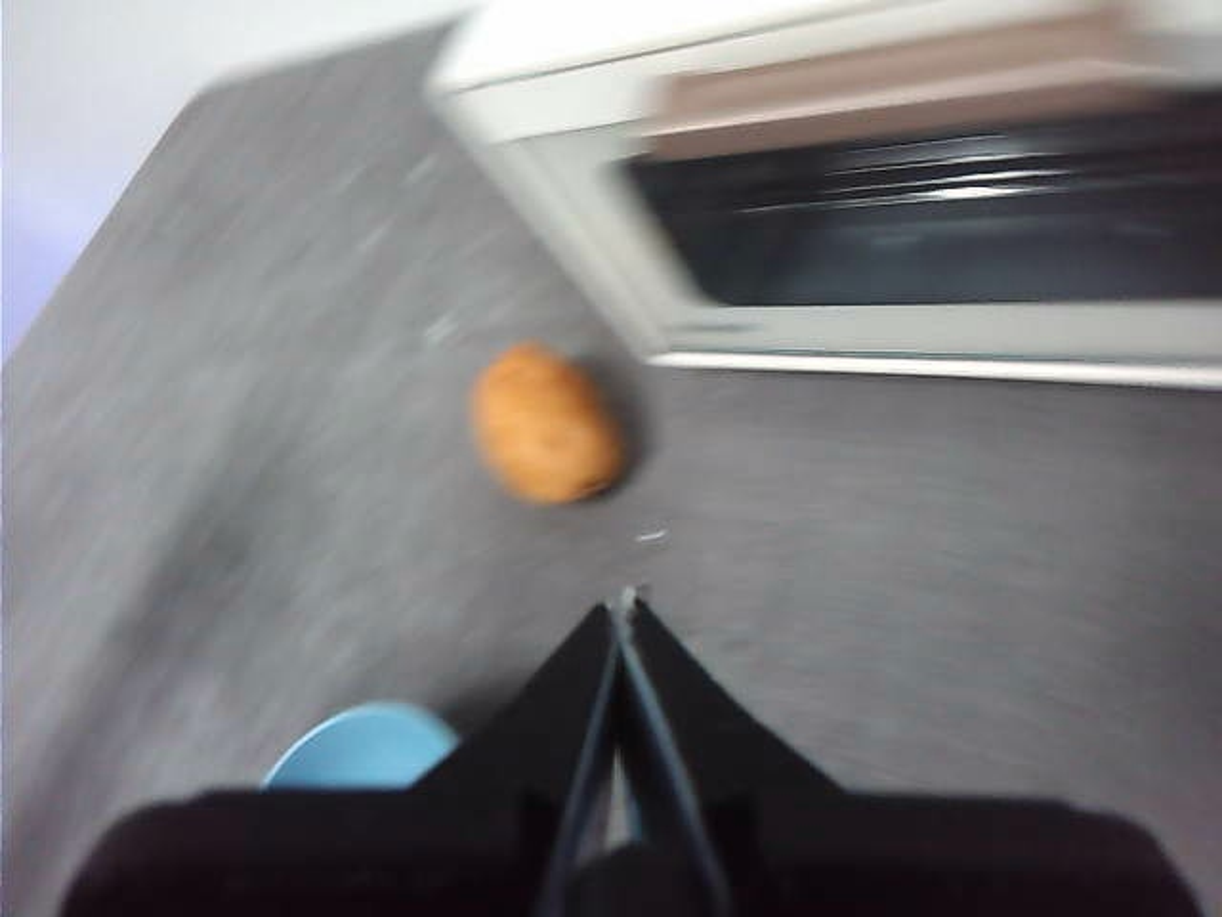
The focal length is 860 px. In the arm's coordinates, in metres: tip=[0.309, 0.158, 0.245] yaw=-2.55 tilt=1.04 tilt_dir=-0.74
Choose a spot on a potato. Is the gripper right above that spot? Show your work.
Potato: at (548, 426)
Spot straight below the gripper: (859, 878)
Gap right in the picture ≈ -0.106 m
Gap up in the picture ≈ 0.188 m
Picture right, in the arm's axes = (cos(yaw), sin(yaw)) = (cos(-2.55), sin(-2.55)) = (-0.830, -0.558)
Picture up, in the arm's axes = (-sin(yaw), cos(yaw)) = (0.558, -0.830)
Move = gap right × picture right + gap up × picture up = -0.106 × (-0.830, -0.558) + 0.188 × (0.558, -0.830) = (0.193, -0.097) m
Goal = tip + move = (0.309, 0.158) + (0.193, -0.097) = (0.502, 0.061) m
Length of the move = √(0.193² + (-0.097)²) = 0.216 m
Lined up (within 0.02 m)? 0.216 ≥ 0.02, so no
